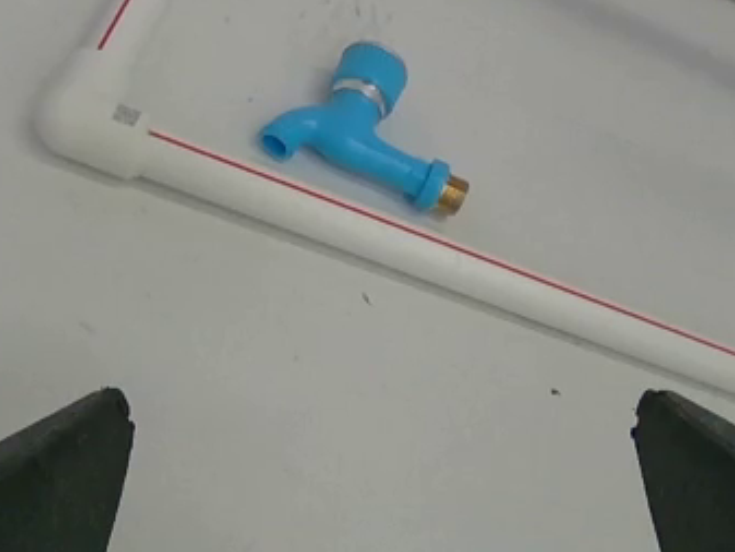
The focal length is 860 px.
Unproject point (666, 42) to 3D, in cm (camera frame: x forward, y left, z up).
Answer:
(62.2, -21.8, 17.0)

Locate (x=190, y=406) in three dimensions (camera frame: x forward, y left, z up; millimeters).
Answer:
(360, 74, -55)

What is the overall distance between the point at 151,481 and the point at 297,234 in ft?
0.466

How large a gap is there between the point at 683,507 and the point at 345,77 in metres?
0.368

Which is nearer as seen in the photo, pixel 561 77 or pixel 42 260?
pixel 42 260

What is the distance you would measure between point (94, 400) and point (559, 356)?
33.2 cm

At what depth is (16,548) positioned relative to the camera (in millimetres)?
106

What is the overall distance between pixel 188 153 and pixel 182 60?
0.078 metres

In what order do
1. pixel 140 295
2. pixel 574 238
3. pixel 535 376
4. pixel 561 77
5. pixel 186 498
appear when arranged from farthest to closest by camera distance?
1. pixel 561 77
2. pixel 574 238
3. pixel 535 376
4. pixel 140 295
5. pixel 186 498

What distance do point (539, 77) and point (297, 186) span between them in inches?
8.37

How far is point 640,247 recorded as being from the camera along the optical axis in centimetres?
50.0

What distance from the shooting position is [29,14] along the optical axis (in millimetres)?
440

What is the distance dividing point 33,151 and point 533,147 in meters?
0.279

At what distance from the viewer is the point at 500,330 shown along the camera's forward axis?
1.424ft

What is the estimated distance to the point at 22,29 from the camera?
1.422 feet

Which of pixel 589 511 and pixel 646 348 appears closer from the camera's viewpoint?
pixel 589 511

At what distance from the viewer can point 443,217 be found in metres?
0.461

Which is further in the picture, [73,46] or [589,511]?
[73,46]

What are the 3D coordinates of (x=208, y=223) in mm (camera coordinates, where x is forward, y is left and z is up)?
(410, 75, 24)

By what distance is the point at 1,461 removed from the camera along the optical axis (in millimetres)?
109

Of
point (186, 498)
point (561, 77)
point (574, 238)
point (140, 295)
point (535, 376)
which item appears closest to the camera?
point (186, 498)

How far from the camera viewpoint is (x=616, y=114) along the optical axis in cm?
55.8

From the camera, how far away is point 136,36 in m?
0.440
